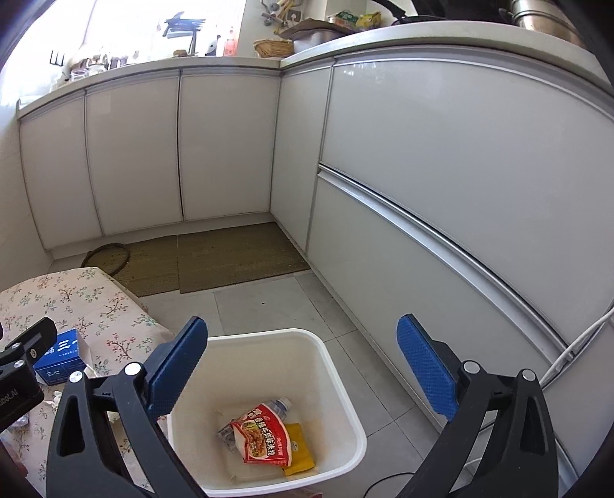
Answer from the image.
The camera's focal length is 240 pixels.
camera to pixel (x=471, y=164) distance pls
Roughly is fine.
Approx. 26 cm.
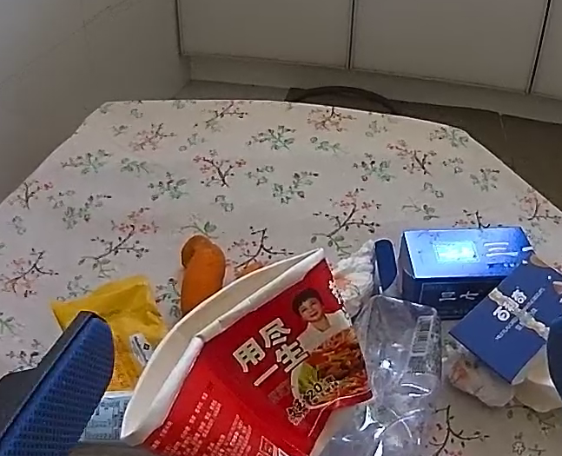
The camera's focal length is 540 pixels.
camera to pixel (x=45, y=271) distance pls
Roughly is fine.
Approx. 43 cm.
